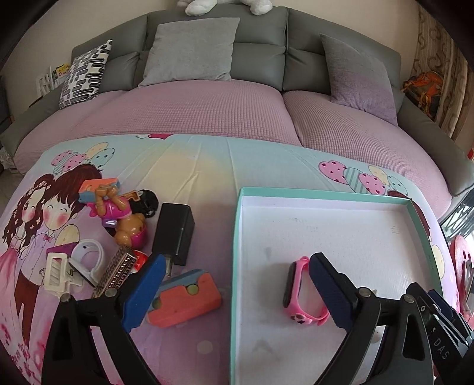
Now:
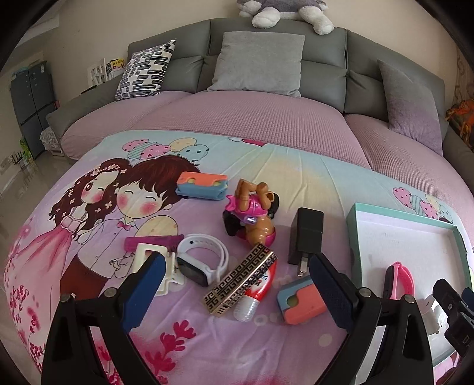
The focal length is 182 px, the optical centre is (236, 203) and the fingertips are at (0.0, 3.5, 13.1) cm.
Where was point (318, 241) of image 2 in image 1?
[176, 240]
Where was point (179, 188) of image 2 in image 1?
[81, 197]
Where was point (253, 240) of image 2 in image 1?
[118, 242]
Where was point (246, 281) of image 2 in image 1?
[110, 282]
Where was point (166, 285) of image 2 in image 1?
[67, 287]
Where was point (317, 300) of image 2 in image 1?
[181, 304]
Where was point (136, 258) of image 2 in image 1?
[46, 266]
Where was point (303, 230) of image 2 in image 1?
[159, 229]
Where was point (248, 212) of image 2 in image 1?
[106, 216]
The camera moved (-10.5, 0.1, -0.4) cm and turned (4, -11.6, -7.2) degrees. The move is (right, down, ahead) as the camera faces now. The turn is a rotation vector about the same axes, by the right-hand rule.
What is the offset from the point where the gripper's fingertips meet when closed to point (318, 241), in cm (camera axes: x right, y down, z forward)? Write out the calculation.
In image 1: (176, 240)
Lens distortion: too large to triangulate
Depth by eye ≈ 16.1 cm
Right of the camera ≈ 8.0 cm
Down from the camera ≈ 3.7 cm
Offset = (right, down, depth) - fingertips = (8.0, 3.7, 16.1) - (0.0, 3.5, 13.1) = (8.0, 0.2, 3.0) cm
Between the fingers? no
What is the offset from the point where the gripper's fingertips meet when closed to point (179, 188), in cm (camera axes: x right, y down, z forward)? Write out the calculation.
In image 1: (81, 197)
Lens distortion: too large to triangulate
Depth by eye ≈ 24.2 cm
Right of the camera ≈ -7.8 cm
Down from the camera ≈ -2.1 cm
Offset = (right, down, depth) - fingertips = (-7.8, -2.1, 24.2) - (0.0, 3.5, 13.1) = (-7.8, -5.6, 11.1) cm
Between the fingers? no
